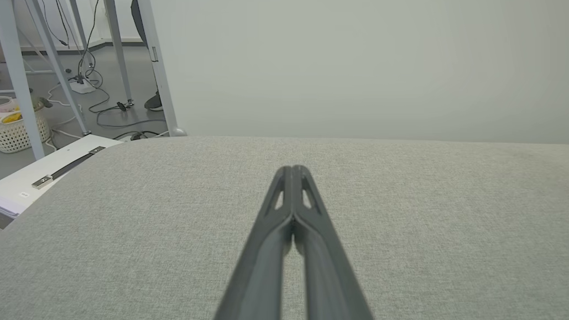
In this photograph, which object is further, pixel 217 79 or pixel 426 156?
pixel 217 79

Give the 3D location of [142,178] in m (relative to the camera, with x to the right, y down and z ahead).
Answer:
(-0.185, 0.024, 0.348)

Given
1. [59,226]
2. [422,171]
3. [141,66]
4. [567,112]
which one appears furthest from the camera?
[141,66]

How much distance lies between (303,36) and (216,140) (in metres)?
0.253

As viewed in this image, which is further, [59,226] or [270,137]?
[270,137]

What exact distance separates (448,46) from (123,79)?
148.3 centimetres

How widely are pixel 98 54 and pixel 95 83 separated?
0.878 m

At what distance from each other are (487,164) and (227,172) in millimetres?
350

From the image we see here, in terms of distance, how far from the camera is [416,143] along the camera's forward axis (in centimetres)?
41.6

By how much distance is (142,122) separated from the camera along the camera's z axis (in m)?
1.316

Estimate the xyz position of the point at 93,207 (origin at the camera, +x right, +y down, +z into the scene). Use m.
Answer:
(-0.220, 0.055, 0.305)

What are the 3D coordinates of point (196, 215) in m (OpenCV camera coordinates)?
(-0.094, 0.059, 0.287)

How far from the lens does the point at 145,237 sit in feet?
0.867

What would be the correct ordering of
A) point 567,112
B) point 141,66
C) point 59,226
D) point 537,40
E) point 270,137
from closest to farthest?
point 59,226, point 270,137, point 537,40, point 567,112, point 141,66

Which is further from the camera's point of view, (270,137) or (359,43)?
(359,43)

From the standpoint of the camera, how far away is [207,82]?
54.3 cm

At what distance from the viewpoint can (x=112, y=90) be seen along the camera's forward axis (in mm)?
1651

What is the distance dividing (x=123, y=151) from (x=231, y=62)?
25.5cm

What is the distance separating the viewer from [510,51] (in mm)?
517

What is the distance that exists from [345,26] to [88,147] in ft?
2.552

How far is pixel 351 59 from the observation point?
1.711 ft

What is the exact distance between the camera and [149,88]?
1711mm

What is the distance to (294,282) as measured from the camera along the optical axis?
223 millimetres
